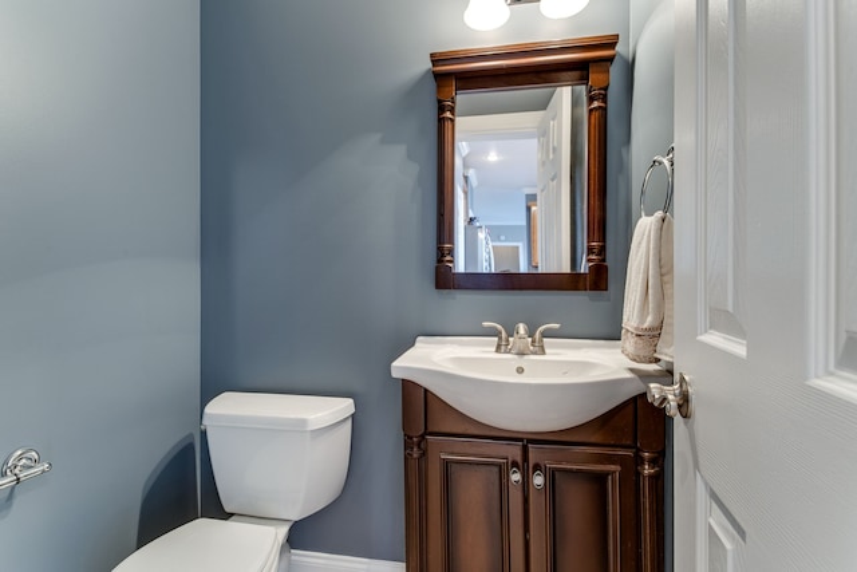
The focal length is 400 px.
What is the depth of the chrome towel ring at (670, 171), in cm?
102.1
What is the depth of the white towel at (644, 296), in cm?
103.3
